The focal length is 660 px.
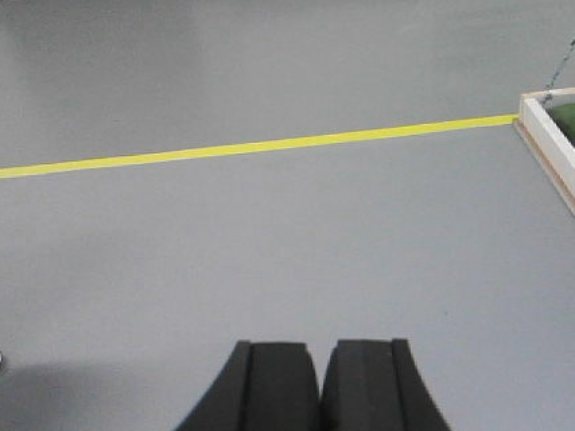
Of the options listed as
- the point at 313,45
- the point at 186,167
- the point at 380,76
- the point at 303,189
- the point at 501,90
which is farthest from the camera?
the point at 313,45

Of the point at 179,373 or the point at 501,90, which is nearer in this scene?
the point at 179,373

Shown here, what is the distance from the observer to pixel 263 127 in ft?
6.69

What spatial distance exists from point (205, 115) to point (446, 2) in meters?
1.21

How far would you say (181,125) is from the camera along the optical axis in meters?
2.11

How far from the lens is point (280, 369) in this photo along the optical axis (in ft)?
0.45

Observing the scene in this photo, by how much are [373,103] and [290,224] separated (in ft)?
2.14

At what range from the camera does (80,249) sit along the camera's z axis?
163.7cm

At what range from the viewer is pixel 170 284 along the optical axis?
1492 mm

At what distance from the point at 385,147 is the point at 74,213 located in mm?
852

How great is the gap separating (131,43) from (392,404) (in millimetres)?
2782

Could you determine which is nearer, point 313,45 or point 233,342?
point 233,342

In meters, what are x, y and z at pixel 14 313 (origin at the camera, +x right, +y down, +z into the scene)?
(-0.590, 0.211, 1.483)

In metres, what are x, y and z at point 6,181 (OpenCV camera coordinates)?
(-0.794, -0.097, 1.941)

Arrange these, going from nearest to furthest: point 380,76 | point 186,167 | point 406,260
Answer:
point 406,260
point 186,167
point 380,76

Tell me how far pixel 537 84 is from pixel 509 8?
664 mm

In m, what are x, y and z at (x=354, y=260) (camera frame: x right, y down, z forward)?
(0.150, 0.101, 1.480)

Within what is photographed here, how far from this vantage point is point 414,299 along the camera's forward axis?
1.36 meters

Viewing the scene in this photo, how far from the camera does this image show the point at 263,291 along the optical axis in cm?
143.7

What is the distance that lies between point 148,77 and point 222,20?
556mm

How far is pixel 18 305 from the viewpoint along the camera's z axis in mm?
1503

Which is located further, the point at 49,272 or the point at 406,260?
the point at 49,272

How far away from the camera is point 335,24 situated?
2649 millimetres
